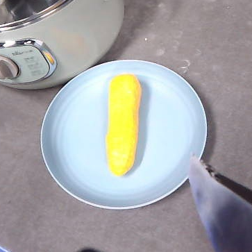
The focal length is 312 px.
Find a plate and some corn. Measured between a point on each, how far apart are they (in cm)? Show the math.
Plate: pixel (169, 123), depth ≈ 38.6 cm
Corn: pixel (123, 123), depth ≈ 36.7 cm
Offset across the image ≈ 5.8 cm
Depth offset = 38.6 − 36.7 = 1.9 cm
Straight-line distance = √(offset across the image² + depth offset²) = √(5.8² + 1.9²) = 6.1 cm
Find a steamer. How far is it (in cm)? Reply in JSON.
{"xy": [78, 26], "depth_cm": 38.2}
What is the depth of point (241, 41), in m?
0.426
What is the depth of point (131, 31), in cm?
48.9
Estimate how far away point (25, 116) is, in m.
0.454
